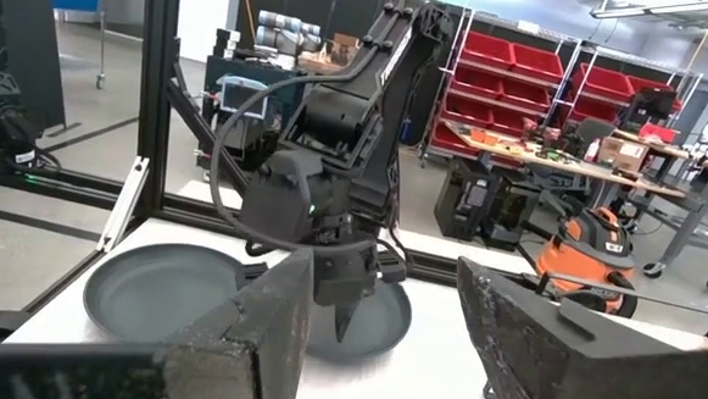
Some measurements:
[request] the depth at point <657, 142> in metres? Format: JSON
[reply] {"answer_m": 3.2}
[request] the depth at point <72, 129> in metres? Format: JSON
[reply] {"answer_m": 2.8}
[request] the depth at point <483, 22> in metres? Format: JSON
[reply] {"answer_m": 3.6}
[request] the depth at point <38, 183> in metres? Format: JSON
[reply] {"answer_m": 0.6}
[request] the depth at point <634, 115> in metres? Format: JSON
[reply] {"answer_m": 3.6}
[request] the depth at point <217, 51> in metres? Format: JSON
[reply] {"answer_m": 2.3}
